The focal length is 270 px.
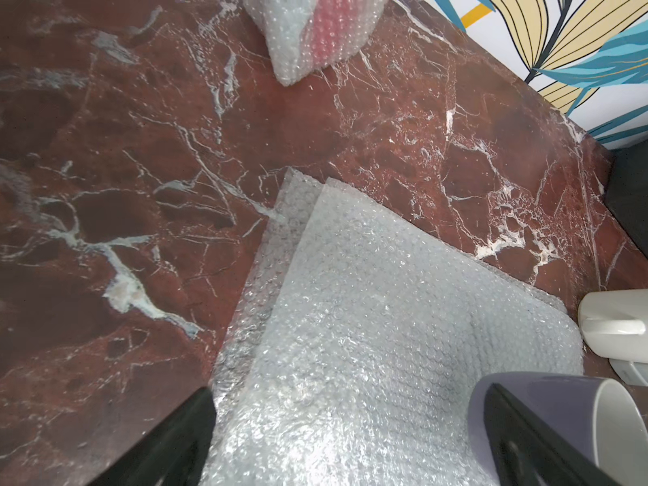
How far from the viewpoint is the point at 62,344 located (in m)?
0.187

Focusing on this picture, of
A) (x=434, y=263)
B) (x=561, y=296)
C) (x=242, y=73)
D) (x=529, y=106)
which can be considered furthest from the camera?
(x=529, y=106)

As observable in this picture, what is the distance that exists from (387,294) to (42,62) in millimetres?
318

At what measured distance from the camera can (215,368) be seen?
0.683 ft

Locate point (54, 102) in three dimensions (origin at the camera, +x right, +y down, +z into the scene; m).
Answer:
(-0.191, -0.094, 0.212)

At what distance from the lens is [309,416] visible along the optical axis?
0.219 m

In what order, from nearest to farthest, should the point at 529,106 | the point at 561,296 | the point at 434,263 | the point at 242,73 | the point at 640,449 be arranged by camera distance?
the point at 640,449 → the point at 242,73 → the point at 434,263 → the point at 561,296 → the point at 529,106

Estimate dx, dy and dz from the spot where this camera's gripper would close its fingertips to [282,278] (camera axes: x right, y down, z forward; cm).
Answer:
(-4.3, -2.1, 14.1)

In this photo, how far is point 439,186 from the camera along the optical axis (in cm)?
31.4

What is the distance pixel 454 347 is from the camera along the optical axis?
0.900 feet

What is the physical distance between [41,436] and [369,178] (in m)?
0.295

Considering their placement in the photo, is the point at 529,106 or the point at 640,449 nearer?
the point at 640,449

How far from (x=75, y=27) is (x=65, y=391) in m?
0.246

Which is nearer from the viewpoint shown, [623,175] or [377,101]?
[377,101]

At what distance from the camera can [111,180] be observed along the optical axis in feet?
0.699

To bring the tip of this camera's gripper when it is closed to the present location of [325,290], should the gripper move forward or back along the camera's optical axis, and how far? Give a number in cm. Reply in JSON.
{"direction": "forward", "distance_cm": 14.9}

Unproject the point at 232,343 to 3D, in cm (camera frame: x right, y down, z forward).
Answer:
(-6.8, 7.1, 21.5)

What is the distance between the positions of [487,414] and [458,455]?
8.83 inches

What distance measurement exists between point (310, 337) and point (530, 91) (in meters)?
0.504

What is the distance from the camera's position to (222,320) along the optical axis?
21.6cm

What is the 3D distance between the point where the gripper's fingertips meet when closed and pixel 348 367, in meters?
0.151

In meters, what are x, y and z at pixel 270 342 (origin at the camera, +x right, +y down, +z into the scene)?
(-0.042, 0.074, 0.222)

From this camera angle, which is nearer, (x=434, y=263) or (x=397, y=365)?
(x=397, y=365)

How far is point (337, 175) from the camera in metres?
0.272

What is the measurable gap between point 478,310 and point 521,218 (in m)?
0.153

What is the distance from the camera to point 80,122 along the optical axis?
0.214 metres

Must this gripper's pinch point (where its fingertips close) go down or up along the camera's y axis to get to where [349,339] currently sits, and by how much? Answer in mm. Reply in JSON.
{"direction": "down", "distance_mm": 30}
